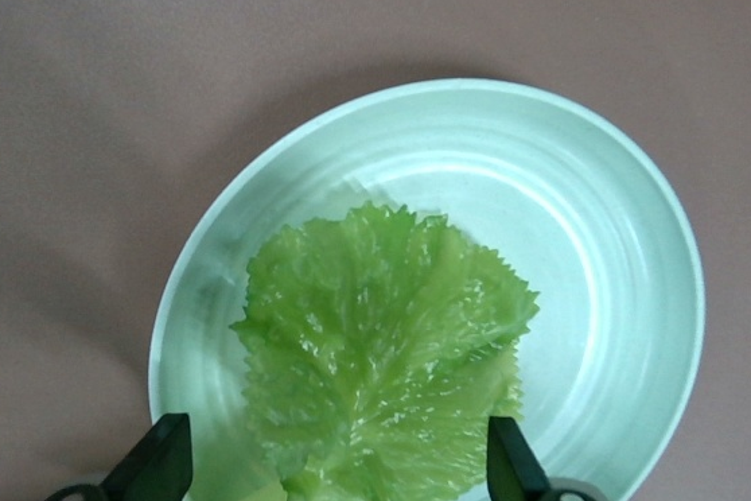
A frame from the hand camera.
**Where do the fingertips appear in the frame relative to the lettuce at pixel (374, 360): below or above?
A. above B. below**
B

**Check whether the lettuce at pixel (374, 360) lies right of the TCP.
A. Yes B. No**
A

